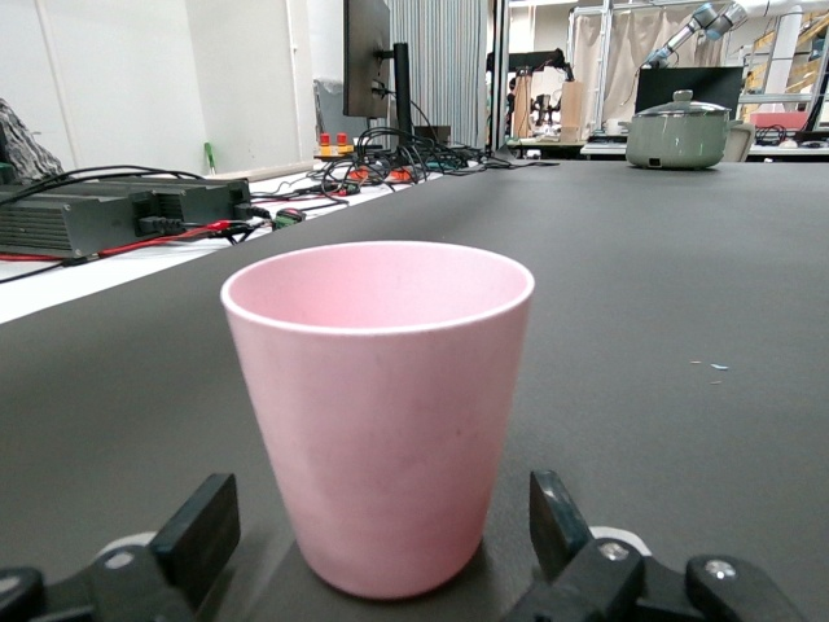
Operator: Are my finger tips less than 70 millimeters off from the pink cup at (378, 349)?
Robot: no
